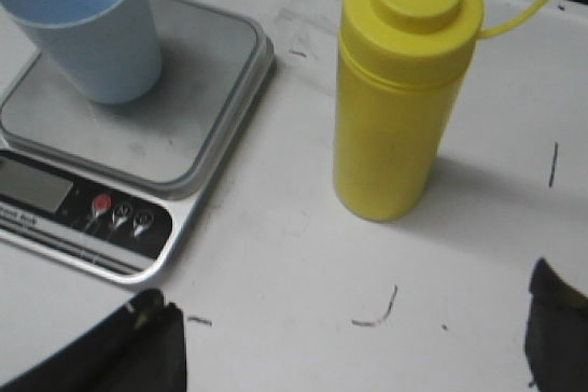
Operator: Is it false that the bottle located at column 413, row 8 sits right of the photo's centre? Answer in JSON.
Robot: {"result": "no"}
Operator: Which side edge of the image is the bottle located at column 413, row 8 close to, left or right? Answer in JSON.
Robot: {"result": "right"}
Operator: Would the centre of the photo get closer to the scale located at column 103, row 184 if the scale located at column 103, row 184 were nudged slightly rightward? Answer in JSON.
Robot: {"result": "yes"}
